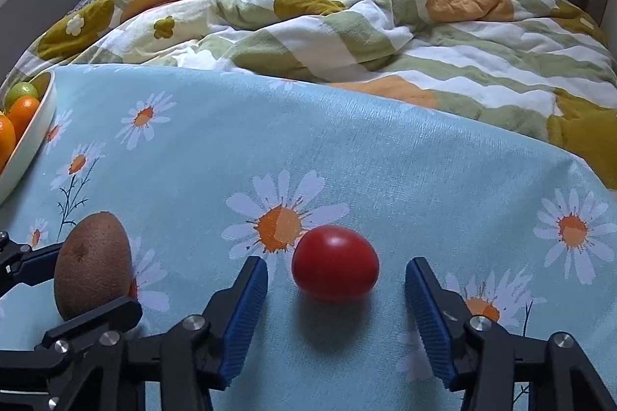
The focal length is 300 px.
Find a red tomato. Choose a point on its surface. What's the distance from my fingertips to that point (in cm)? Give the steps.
Where the fingertips would meet: at (336, 271), depth ≈ 12.9 cm
Red tomato: at (334, 264), depth ≈ 10.6 cm
Forward = object depth - fingertip depth = 10.6 - 12.9 = -2.3 cm
Right of the fingertips ≈ -0.1 cm
Down from the fingertips ≈ -0.9 cm
Distance = √(forward² + right² + down²) = √((-2.3)² + (-0.1)² + (-0.9)²) = 2.5 cm
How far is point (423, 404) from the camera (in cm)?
9.6
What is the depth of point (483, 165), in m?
0.147
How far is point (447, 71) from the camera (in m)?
0.433
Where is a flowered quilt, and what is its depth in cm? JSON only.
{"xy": [460, 36], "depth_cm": 50.6}
